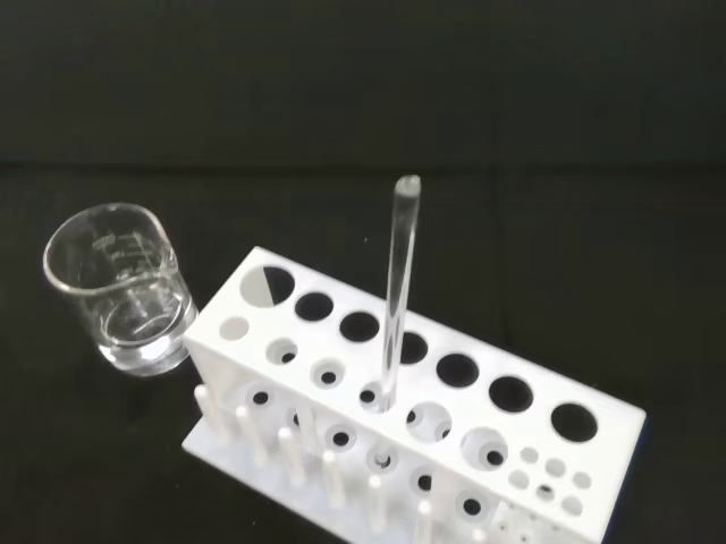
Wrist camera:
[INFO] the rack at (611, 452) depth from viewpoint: 13in
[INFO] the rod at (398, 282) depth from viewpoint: 10in
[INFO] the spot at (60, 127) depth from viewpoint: 24in
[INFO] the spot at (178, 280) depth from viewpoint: 17in
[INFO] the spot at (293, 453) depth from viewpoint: 14in
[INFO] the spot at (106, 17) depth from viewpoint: 28in
